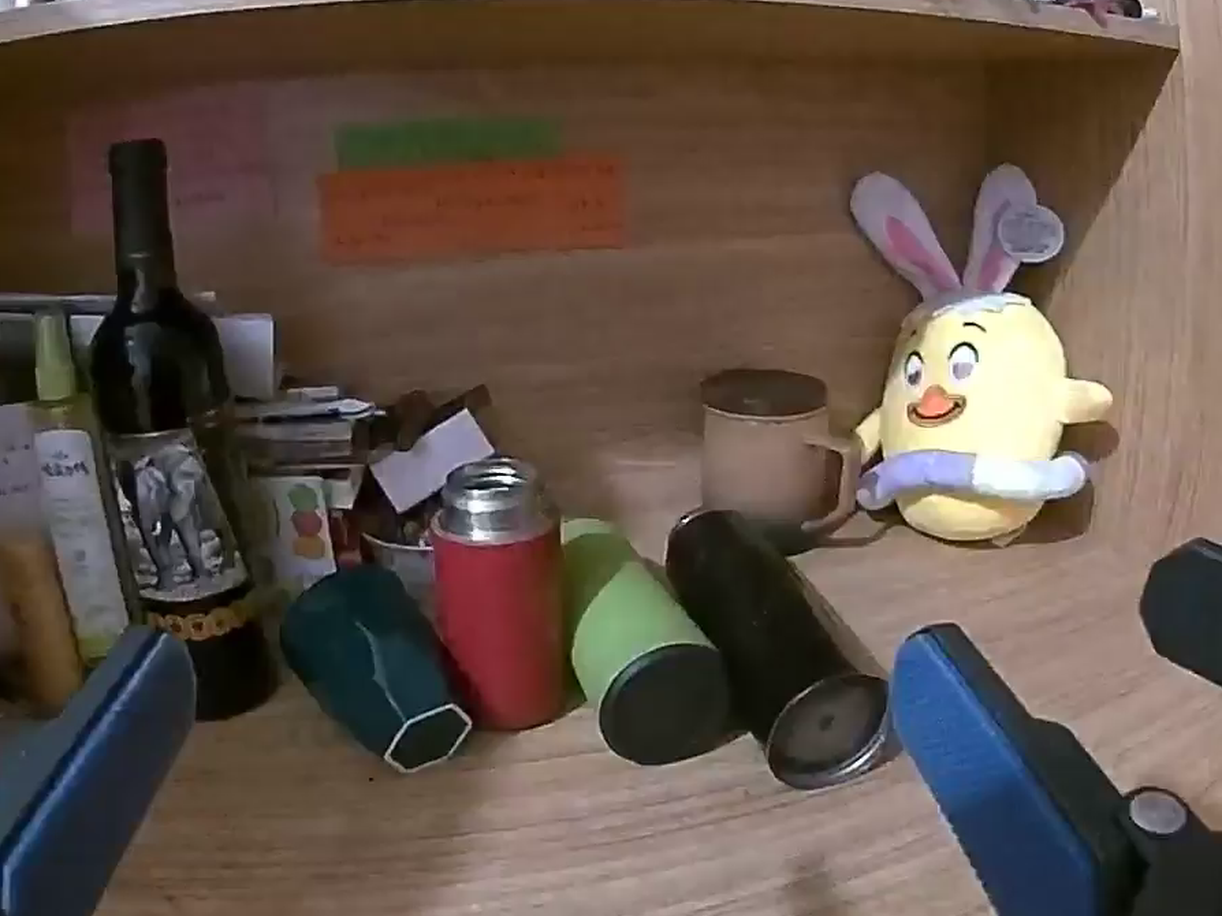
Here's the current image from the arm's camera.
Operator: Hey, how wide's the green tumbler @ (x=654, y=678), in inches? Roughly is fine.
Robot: Roughly 2 in.
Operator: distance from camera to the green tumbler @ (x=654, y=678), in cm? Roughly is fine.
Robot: The depth is 35 cm.
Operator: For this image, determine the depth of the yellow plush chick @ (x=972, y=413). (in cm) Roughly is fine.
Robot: 51 cm.
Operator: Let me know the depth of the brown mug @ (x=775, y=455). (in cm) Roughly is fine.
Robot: Around 54 cm.
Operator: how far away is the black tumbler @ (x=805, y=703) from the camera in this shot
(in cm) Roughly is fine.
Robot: Somewhere near 33 cm.
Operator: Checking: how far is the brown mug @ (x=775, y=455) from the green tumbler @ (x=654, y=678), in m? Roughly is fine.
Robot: Approximately 0.23 m.
